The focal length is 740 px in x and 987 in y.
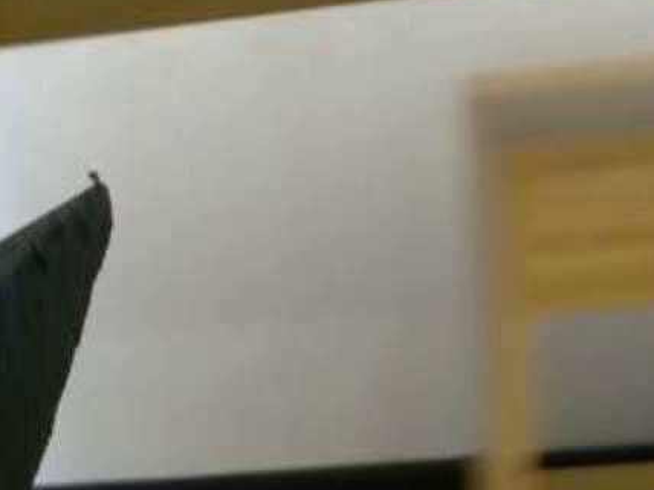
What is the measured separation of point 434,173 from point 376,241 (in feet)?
0.331

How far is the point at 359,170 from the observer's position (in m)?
0.944

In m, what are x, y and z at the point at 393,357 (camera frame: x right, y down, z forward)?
(0.088, 0.113, 0.991)

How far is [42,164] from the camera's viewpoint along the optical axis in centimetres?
99.0

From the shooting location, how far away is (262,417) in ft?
3.384

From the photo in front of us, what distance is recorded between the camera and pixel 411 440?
101.4cm

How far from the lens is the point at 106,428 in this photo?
1062 mm

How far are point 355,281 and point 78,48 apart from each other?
42.2 centimetres

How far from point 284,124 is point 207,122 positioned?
0.332 ft

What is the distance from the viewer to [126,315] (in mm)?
1022

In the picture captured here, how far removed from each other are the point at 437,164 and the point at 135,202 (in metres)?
0.398

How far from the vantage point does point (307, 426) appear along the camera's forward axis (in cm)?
102.6

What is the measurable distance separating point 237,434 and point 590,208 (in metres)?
0.682

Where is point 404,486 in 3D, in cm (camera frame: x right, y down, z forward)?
(10.5, 24.7, 101.9)

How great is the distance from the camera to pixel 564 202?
0.464m

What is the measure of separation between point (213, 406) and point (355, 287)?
23.9cm

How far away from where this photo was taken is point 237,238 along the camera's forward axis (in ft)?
3.216

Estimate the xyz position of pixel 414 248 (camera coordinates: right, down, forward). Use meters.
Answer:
(0.113, 0.002, 0.956)
